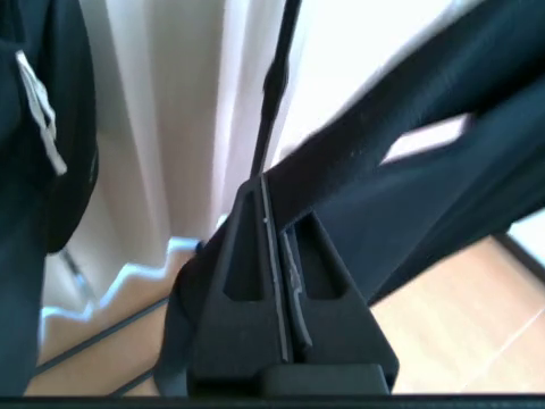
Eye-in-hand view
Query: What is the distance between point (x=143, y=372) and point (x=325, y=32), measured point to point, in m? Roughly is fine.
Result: 0.96 m
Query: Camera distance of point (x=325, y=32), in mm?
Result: 780 mm
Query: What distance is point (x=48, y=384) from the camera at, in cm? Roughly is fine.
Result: 92 cm
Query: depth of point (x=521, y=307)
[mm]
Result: 1304 mm
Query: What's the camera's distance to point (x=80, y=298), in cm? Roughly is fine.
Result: 99 cm
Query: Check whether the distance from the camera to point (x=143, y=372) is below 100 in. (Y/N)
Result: Y
